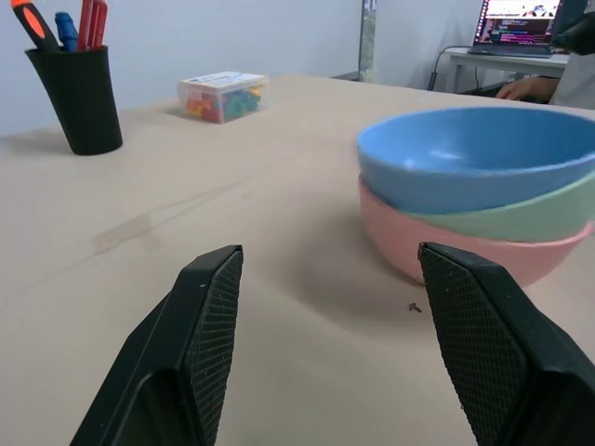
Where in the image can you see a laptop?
[525, 21]

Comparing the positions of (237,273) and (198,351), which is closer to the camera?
(198,351)

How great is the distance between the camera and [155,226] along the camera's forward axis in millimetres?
329

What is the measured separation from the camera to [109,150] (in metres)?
0.504

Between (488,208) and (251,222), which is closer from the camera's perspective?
(488,208)

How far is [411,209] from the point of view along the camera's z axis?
0.193 m

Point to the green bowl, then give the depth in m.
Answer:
(525, 219), 0.173 m

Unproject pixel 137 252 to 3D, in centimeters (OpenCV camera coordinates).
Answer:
(-13.0, 2.1, 29.6)

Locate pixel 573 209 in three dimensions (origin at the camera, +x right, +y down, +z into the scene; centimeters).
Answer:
(13.2, -0.8, 17.4)

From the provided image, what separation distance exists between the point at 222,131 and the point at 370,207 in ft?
1.318

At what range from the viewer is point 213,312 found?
0.238 feet

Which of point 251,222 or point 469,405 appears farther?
point 251,222

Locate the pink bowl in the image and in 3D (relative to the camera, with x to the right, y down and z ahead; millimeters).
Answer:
[398,236], at (56, 6, 207)

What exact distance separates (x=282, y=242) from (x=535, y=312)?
23.8cm

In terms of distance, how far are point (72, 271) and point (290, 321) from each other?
0.177 metres

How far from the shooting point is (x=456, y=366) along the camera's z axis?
0.262 feet

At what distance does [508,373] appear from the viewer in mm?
61

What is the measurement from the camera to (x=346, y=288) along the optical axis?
24.4cm

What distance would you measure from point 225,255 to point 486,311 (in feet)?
0.190

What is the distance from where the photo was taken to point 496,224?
0.176 metres
